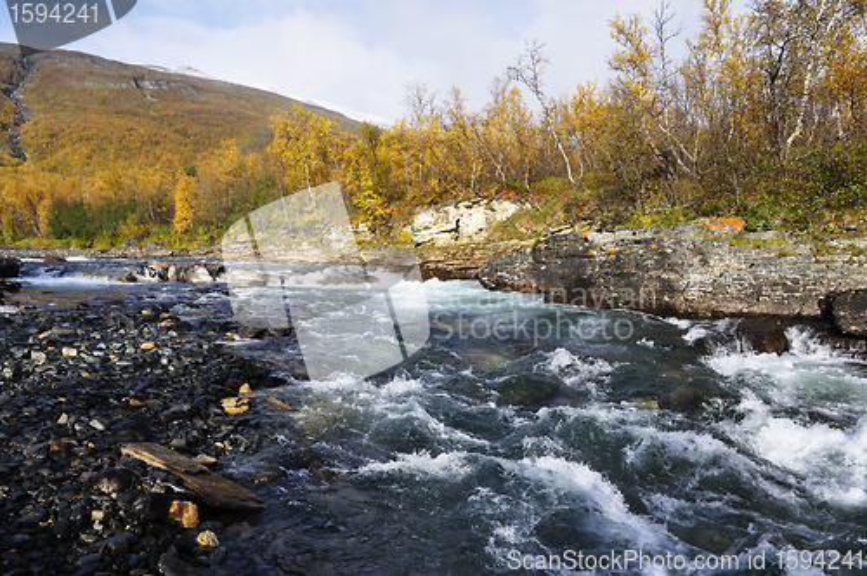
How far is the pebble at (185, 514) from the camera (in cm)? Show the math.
Opposite edges: (168, 514), (199, 514)
Real size ≈ 28.8 cm
Size in the image = 199 − 168 = 31 px
Focal length ≈ 390 px
Distance from the camera = focal length × real size ÷ size in the image = 390 × 28.8 ÷ 31 = 362.3 cm
